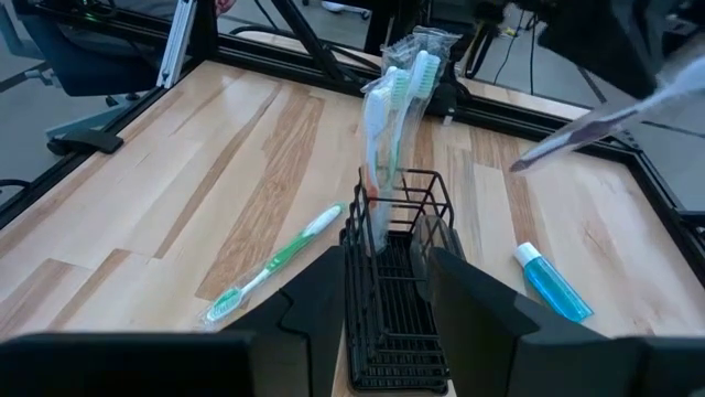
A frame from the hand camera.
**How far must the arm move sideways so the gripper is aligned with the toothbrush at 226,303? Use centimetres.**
11.8 centimeters left.

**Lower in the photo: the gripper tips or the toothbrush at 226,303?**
The toothbrush at 226,303.

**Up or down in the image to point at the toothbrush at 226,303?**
Down.

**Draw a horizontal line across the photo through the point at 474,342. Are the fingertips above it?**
Yes.

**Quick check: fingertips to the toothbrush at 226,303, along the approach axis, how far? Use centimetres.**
15.7 centimeters.

